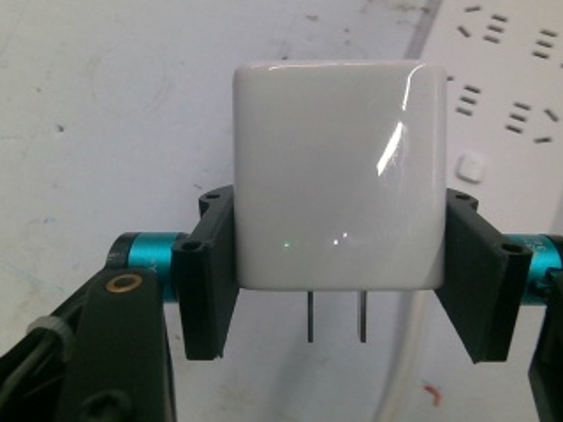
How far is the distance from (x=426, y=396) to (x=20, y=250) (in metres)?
0.250

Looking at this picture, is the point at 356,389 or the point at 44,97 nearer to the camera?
the point at 356,389

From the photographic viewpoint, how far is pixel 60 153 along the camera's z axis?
0.247 m

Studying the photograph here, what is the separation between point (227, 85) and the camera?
23.8 cm

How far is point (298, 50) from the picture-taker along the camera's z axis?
9.24 inches

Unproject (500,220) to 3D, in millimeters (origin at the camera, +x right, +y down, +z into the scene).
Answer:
(104, 5, 176)

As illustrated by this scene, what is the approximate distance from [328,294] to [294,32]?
0.527ft

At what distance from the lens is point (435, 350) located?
7.76 inches

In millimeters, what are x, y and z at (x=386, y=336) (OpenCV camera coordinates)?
(56, 67, 202)

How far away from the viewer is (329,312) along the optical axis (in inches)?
8.20

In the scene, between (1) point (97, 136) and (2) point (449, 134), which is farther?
(1) point (97, 136)

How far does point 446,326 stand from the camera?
0.198 m

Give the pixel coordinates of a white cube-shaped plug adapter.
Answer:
(336, 173)

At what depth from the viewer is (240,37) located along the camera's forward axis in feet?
0.793

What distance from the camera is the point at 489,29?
0.627 ft

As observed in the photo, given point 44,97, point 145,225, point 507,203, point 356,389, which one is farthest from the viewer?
point 44,97

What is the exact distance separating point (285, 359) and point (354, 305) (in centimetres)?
4.8

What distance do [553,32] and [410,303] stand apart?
6.17 inches
